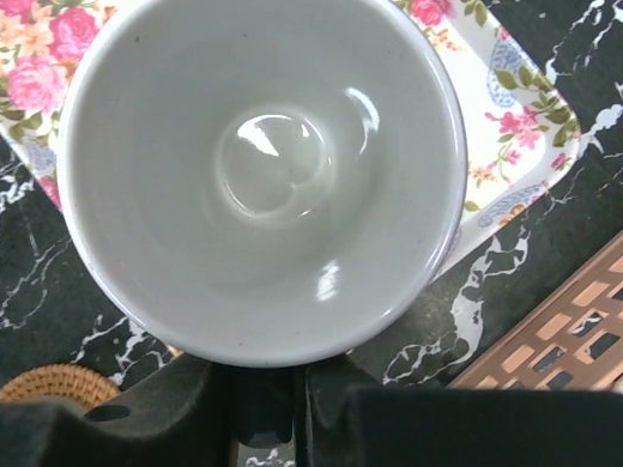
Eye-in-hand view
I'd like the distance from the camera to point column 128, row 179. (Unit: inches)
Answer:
3.8in
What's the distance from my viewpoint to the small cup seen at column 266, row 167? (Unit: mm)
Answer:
115mm
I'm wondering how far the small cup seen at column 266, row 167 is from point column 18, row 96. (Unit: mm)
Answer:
222mm
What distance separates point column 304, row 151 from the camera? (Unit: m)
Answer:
0.114m
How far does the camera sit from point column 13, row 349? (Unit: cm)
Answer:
27.5cm
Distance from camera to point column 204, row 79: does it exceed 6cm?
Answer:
Yes
